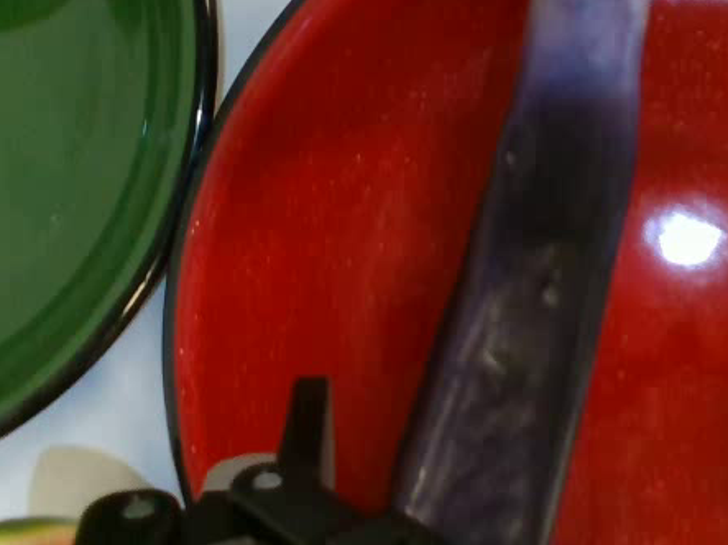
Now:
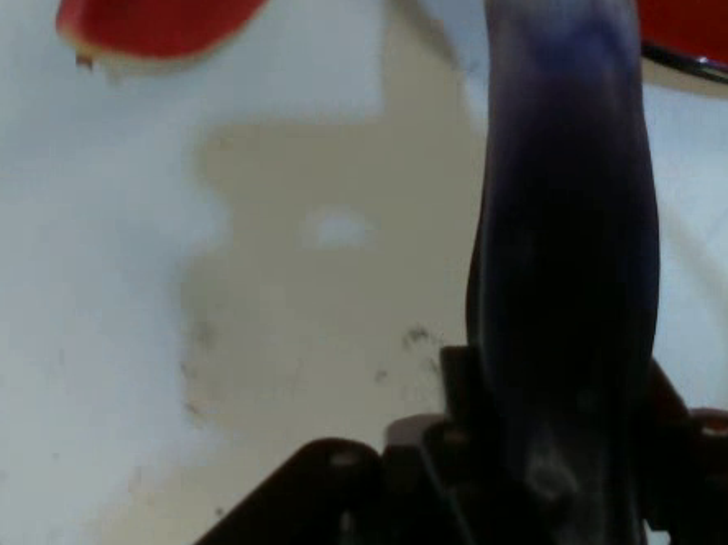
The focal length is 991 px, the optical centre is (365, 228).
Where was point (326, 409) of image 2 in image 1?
out of view
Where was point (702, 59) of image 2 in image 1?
out of view
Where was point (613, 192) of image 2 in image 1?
moved
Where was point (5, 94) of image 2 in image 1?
out of view
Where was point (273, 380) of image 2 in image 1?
out of view
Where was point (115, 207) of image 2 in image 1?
out of view
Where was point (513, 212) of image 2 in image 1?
moved
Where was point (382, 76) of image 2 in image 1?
out of view
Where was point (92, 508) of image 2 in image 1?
out of view
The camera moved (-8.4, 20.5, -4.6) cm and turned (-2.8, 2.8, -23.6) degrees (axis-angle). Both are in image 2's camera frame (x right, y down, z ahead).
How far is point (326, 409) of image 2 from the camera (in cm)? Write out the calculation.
Match in image 1: out of view, so can't triangulate
Depth ≈ 32.9 cm
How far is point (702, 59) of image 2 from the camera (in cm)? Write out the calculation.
Match in image 1: out of view, so can't triangulate
Depth ≈ 27.5 cm
